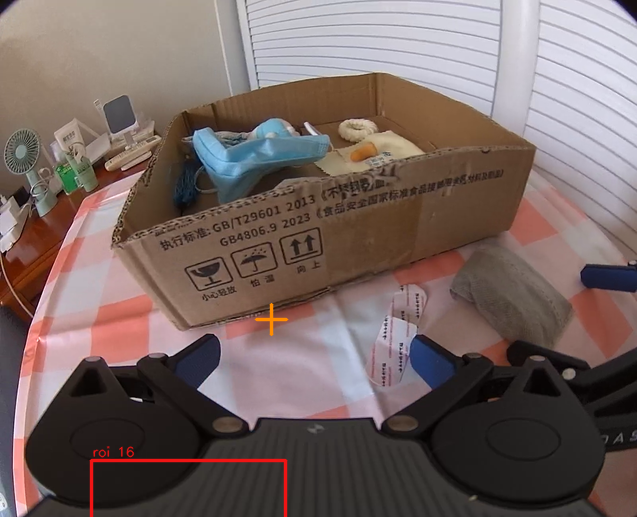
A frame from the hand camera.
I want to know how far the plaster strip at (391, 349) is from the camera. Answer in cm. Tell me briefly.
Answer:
Roughly 15.3 centimeters.
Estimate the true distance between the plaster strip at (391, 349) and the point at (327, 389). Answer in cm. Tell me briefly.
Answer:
Straight line: 4.1 centimeters.
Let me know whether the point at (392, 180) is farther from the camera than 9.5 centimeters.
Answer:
yes
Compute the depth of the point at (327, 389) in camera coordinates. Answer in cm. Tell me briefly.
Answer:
Estimated at 14.3 centimeters.
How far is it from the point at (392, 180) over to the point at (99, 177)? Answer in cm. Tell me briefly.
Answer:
Straight line: 65.9 centimeters.
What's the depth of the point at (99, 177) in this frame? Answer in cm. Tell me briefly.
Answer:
Close to 51.0 centimeters.
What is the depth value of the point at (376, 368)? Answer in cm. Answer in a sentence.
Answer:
The depth is 14.7 centimeters.
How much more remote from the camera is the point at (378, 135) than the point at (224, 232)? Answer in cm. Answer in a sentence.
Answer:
It's 14.5 centimeters deeper.
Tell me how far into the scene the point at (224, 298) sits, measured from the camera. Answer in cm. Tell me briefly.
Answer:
About 15.8 centimeters from the camera.
